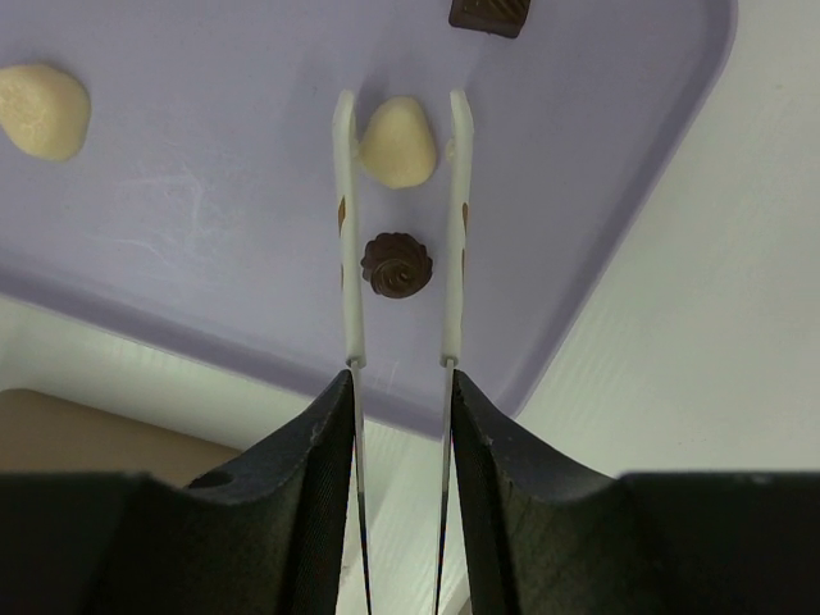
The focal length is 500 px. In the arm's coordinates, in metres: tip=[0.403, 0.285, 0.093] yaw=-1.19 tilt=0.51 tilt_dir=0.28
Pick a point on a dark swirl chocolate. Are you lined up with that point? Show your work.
Dark swirl chocolate: pixel (396, 264)
Going straight down, the gripper lands at: (393, 300)
Gap right in the picture ≈ 0.001 m
Gap up in the picture ≈ 0.017 m
Picture right, in the arm's axes = (cos(yaw), sin(yaw)) = (cos(-1.19), sin(-1.19)) = (0.372, -0.928)
Picture up, in the arm's axes = (-sin(yaw), cos(yaw)) = (0.928, 0.372)
Move = gap right × picture right + gap up × picture up = 0.001 × (0.372, -0.928) + 0.017 × (0.928, 0.372) = (0.016, 0.005) m
New position = tip + move = (0.403, 0.285) + (0.016, 0.005) = (0.419, 0.290) m
Distance to move = √(0.016² + 0.005²) = 0.017 m
Lined up (within 0.02 m)? 0.017 < 0.02, so yes
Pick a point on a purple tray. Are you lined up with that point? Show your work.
Purple tray: pixel (615, 154)
Going straight down, the gripper lands at: (393, 300)
Gap right in the picture ≈ 0.092 m
Gap up in the picture ≈ 0.058 m
Picture right, in the arm's axes = (cos(yaw), sin(yaw)) = (cos(-1.19), sin(-1.19)) = (0.372, -0.928)
Picture up, in the arm's axes = (-sin(yaw), cos(yaw)) = (0.928, 0.372)
Move = gap right × picture right + gap up × picture up = 0.092 × (0.372, -0.928) + 0.058 × (0.928, 0.372) = (0.088, -0.064) m
New position = tip + move = (0.403, 0.285) + (0.088, -0.064) = (0.491, 0.221) m
Distance to move = √(0.088² + (-0.064)²) = 0.109 m
Lined up (within 0.02 m)? 0.109 ≥ 0.02, so no
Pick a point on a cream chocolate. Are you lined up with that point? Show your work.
Cream chocolate: pixel (395, 141)
Going straight down, the gripper lands at: (393, 300)
Gap right in the picture ≈ 0.002 m
Gap up in the picture ≈ 0.064 m
Picture right, in the arm's axes = (cos(yaw), sin(yaw)) = (cos(-1.19), sin(-1.19)) = (0.372, -0.928)
Picture up, in the arm's axes = (-sin(yaw), cos(yaw)) = (0.928, 0.372)
Move = gap right × picture right + gap up × picture up = 0.002 × (0.372, -0.928) + 0.064 × (0.928, 0.372) = (0.060, 0.022) m
New position = tip + move = (0.403, 0.285) + (0.060, 0.022) = (0.463, 0.307) m
Distance to move = √(0.060² + 0.022²) = 0.064 m
Lined up (within 0.02 m)? 0.064 ≥ 0.02, so no
